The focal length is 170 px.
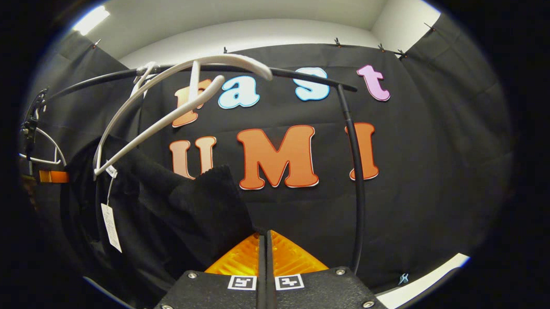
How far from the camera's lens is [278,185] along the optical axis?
2.484 ft

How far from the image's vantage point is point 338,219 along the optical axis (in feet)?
2.304

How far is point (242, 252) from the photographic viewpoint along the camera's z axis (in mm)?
102

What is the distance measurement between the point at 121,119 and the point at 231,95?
86.6 centimetres

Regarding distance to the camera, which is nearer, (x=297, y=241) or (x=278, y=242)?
(x=278, y=242)

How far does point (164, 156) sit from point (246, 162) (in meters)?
0.582

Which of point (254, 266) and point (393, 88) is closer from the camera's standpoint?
point (254, 266)

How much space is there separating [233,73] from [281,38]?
56.8 cm

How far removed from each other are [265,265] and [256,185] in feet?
2.262

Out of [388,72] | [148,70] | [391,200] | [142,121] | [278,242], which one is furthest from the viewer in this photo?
[142,121]

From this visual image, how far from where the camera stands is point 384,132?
75.2 centimetres

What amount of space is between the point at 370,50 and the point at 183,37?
201.4 centimetres

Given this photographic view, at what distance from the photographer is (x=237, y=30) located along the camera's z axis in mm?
1146

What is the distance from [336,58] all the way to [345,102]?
0.823 meters

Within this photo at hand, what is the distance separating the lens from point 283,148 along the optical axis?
0.773 m

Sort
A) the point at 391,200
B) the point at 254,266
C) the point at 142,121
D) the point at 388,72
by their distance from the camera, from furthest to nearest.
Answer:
the point at 142,121
the point at 388,72
the point at 391,200
the point at 254,266

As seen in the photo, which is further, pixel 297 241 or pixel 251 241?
pixel 297 241

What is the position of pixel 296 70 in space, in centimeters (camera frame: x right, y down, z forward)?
(14.0, -57.4, 88.4)

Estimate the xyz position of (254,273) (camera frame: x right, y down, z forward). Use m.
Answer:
(-0.010, 0.081, 0.075)

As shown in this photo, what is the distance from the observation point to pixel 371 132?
75.4 centimetres

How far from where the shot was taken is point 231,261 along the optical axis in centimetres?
8.7

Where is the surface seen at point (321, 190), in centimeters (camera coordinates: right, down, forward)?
(21.4, 18.7, 73.2)

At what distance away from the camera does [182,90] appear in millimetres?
990
